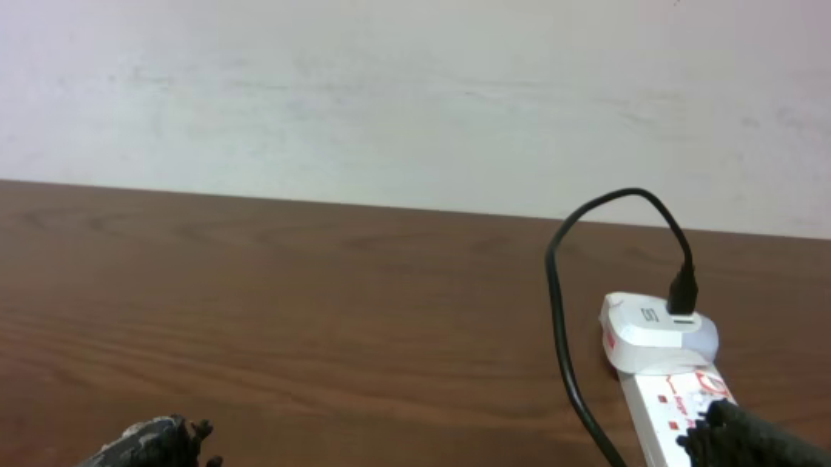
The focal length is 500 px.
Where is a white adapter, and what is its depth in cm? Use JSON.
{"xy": [660, 346], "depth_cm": 31.7}
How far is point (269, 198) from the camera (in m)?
0.644
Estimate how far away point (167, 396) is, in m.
0.336
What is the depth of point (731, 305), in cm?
44.7
